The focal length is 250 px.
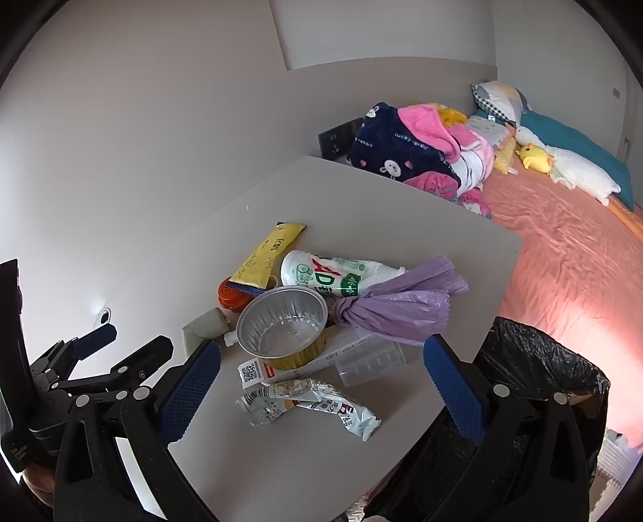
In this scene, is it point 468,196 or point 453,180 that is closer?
point 453,180

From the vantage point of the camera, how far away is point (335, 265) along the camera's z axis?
0.27 m

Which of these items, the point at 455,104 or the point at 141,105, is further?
the point at 455,104

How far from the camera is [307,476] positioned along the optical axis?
0.534 ft

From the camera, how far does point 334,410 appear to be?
0.19m

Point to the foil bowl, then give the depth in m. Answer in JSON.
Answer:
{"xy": [281, 325], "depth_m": 0.241}

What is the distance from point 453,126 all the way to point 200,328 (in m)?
0.86

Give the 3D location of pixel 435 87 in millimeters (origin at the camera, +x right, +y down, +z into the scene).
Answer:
(501, -802, 775)

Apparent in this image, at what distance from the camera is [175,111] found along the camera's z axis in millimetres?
295

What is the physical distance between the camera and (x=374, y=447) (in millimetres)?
173

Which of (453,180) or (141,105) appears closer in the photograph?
(141,105)

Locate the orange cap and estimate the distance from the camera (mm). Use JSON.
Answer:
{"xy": [232, 298], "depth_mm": 267}

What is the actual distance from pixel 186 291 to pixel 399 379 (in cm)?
31.1

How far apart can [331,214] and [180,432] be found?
358 mm

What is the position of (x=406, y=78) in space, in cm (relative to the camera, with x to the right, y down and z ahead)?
(29.4, -66.8, 63.1)

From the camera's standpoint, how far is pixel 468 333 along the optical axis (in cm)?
22.1

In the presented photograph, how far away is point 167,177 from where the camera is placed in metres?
0.35

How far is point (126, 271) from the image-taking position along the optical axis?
362 millimetres

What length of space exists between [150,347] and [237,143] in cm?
41.9

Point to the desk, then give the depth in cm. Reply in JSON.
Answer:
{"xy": [281, 453], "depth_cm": 18.0}
